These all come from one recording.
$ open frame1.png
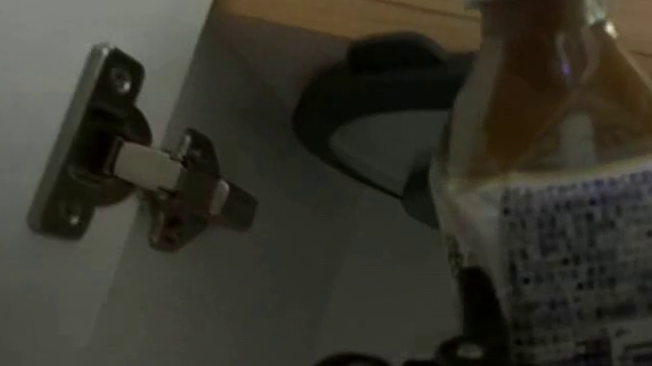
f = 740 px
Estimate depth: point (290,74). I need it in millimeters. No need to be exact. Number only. 343
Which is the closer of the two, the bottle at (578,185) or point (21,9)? bottle at (578,185)
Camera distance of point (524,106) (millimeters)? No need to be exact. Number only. 137
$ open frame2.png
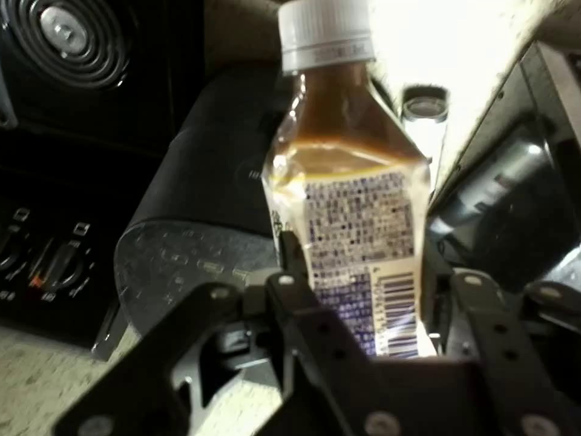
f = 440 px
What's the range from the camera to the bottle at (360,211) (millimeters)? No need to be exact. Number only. 146
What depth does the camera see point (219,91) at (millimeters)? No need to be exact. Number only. 490
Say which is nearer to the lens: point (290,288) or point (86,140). point (290,288)
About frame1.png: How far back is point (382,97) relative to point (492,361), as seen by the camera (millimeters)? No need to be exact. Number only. 179
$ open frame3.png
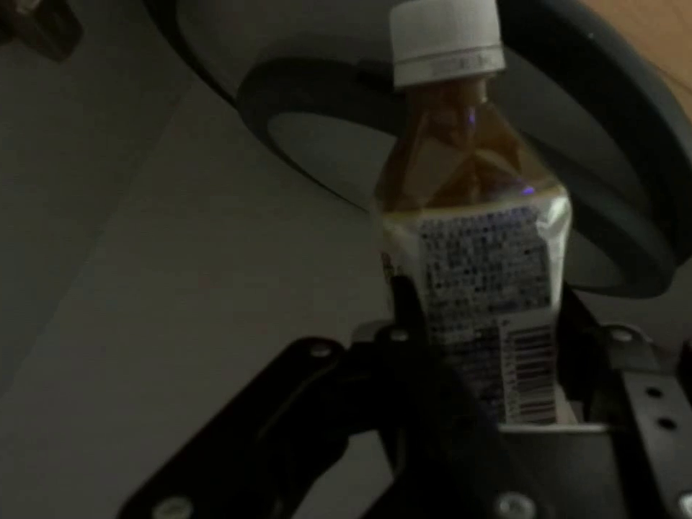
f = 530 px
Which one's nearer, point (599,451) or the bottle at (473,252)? point (599,451)
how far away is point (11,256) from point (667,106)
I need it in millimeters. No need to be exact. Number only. 319
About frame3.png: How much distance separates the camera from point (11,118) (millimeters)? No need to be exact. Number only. 241
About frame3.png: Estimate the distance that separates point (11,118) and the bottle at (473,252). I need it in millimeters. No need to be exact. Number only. 215
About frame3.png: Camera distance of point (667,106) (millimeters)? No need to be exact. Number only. 164
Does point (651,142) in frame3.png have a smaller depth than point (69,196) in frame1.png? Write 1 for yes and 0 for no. 1
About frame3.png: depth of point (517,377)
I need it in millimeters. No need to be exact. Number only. 143
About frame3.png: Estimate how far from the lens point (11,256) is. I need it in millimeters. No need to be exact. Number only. 301
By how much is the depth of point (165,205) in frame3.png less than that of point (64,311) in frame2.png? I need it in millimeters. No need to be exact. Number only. 75
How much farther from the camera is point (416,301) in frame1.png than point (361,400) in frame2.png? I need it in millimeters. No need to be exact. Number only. 423
